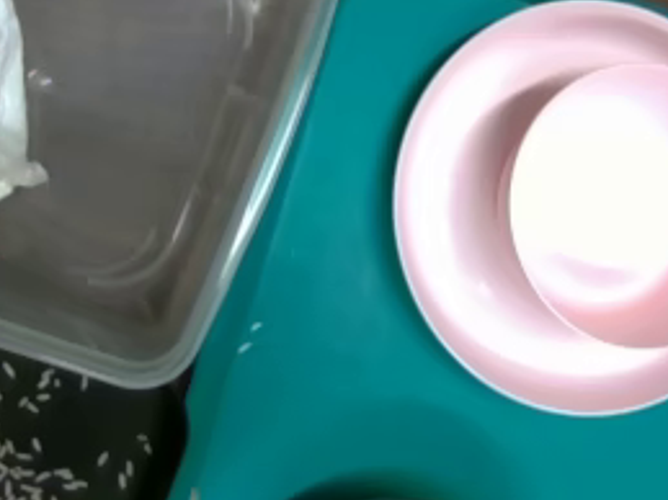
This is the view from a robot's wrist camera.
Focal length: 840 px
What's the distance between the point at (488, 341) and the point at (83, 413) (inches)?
About 7.1 in
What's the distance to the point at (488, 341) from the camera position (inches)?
About 14.9 in
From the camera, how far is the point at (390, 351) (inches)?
About 15.0 in
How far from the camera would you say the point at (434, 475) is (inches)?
About 15.1 in
